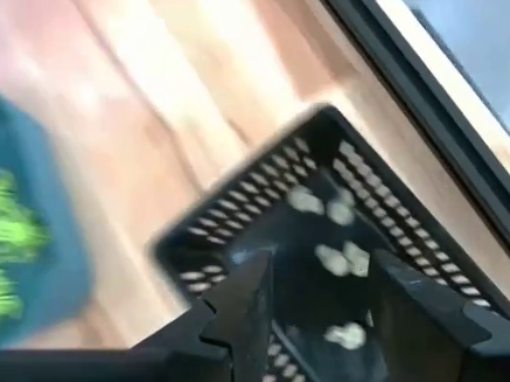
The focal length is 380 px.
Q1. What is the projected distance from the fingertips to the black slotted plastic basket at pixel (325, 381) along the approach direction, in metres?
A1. 0.066 m.

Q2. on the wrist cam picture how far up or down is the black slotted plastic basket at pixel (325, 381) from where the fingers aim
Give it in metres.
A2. Looks like 0.107 m down.

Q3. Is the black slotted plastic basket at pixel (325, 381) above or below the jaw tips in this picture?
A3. The black slotted plastic basket at pixel (325, 381) appears below the jaw tips in the picture.

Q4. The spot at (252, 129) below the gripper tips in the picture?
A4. No.

